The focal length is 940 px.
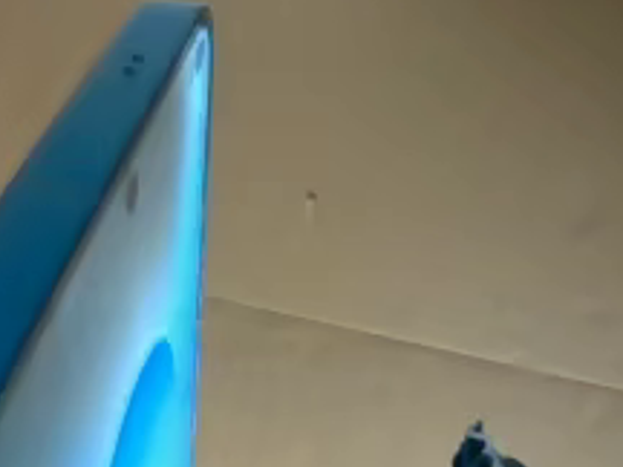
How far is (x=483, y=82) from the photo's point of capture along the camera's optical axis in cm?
86.6

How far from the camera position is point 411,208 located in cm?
88.6

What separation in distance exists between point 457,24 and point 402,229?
0.641ft

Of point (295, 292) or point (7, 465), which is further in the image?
point (295, 292)

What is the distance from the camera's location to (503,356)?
90.6 centimetres

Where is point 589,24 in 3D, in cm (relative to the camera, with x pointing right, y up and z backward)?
(25.0, 19.0, -85.6)

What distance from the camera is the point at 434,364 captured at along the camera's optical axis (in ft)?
2.980

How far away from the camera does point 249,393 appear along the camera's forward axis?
0.914 meters

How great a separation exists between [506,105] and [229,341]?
0.342 m

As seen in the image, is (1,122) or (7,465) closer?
(7,465)

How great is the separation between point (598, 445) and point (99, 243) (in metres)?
0.915

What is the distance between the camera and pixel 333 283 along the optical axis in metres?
0.898

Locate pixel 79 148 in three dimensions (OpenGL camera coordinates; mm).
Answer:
(-19, 7, -74)

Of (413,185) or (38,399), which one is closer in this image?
(38,399)

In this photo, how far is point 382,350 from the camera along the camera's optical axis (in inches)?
35.72

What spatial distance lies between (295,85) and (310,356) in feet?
0.847

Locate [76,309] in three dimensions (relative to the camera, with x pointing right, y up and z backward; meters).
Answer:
(-0.017, -0.005, -0.066)

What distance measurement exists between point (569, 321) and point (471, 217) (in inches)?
5.26

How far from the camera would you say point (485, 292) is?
89.7 cm

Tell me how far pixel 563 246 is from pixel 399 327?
16.9 centimetres

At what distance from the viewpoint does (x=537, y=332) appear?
0.902 meters
